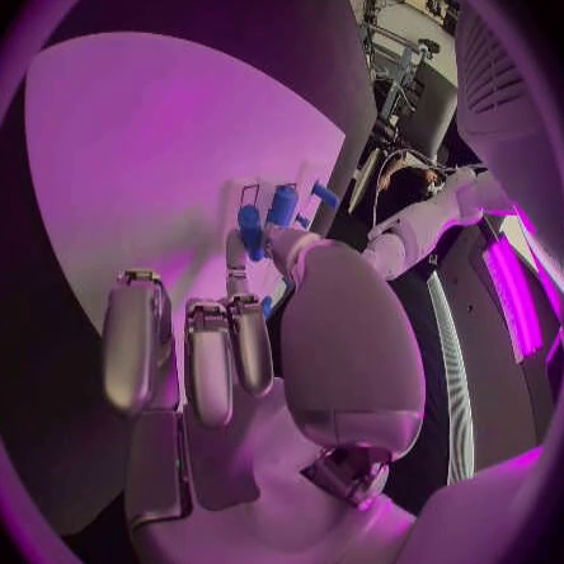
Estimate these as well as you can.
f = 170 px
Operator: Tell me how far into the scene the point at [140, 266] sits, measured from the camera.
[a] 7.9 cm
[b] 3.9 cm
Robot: a
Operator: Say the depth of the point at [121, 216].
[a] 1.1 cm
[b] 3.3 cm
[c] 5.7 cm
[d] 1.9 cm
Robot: c
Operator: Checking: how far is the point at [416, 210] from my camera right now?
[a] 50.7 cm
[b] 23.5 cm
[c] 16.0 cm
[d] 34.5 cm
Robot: d
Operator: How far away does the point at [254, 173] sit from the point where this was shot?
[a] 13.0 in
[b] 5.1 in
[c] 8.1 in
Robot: b
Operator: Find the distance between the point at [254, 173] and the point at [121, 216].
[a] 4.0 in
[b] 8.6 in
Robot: a
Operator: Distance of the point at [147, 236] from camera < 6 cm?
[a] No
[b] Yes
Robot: a
